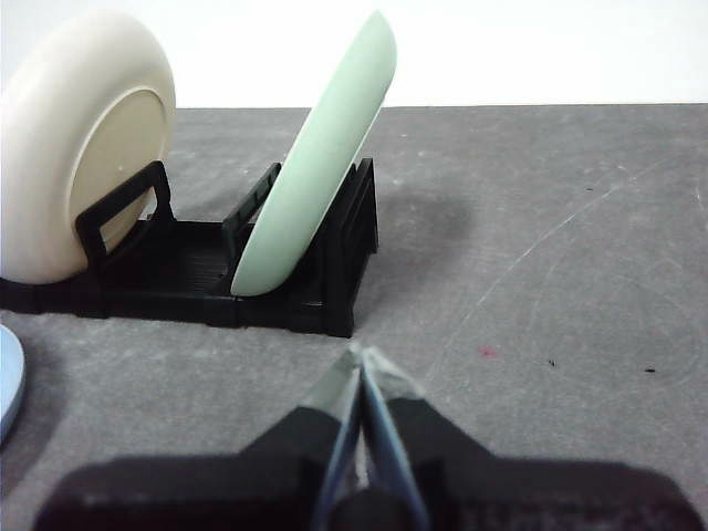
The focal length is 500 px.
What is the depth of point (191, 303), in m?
0.34
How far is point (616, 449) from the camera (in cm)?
24.2
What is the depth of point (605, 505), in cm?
5.3
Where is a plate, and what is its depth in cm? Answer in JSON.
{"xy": [333, 133], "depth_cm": 23.9}
